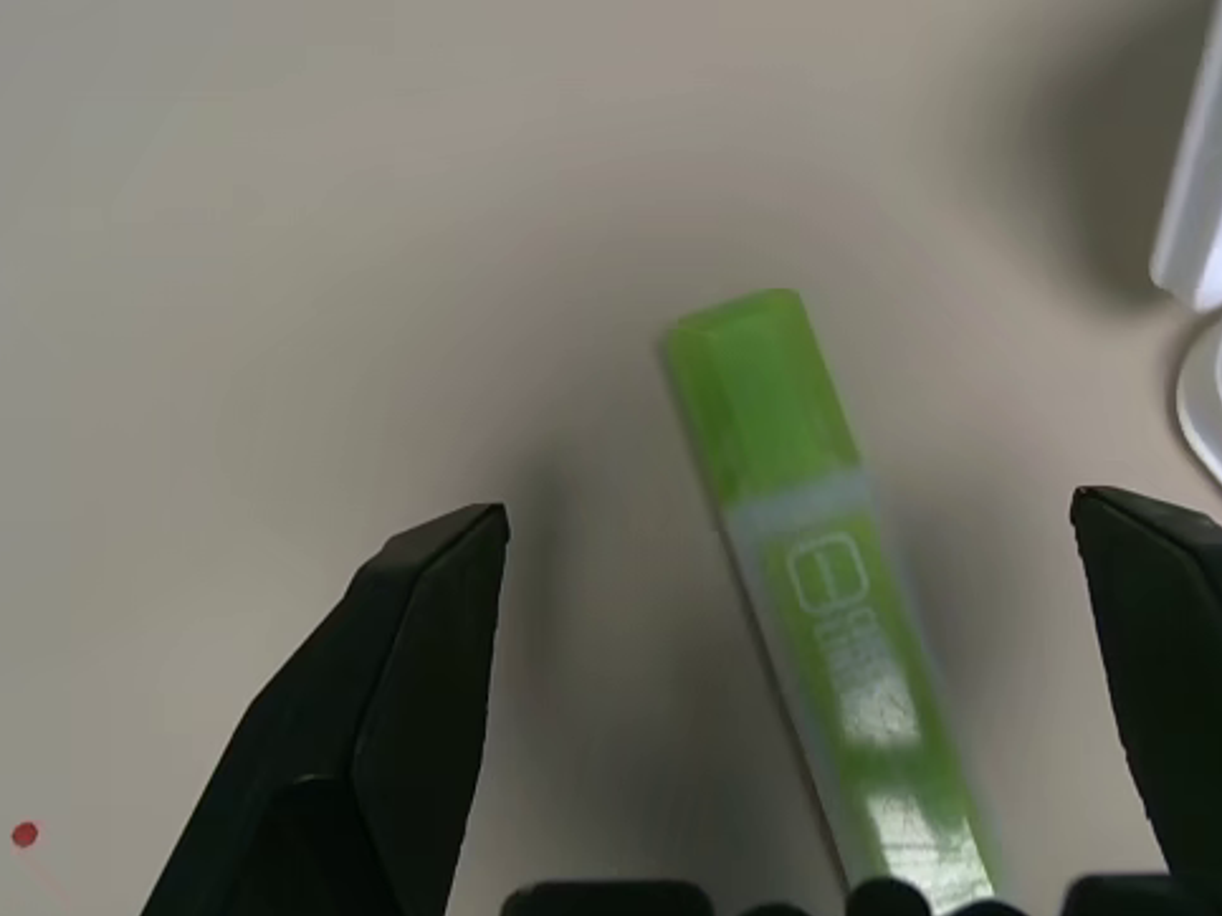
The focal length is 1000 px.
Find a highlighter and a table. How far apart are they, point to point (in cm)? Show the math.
Highlighter: pixel (831, 606), depth ≈ 15.9 cm
Table: pixel (241, 216), depth ≈ 18.2 cm
Difference across the image ≈ 12.5 cm
Depth difference = 18.2 − 15.9 = 2.3 cm
Distance = √(difference across the image² + depth difference²) = √(12.5² + 2.3²) = 12.7 cm
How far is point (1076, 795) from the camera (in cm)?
16.3
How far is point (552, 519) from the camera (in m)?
0.171
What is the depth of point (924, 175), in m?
0.183
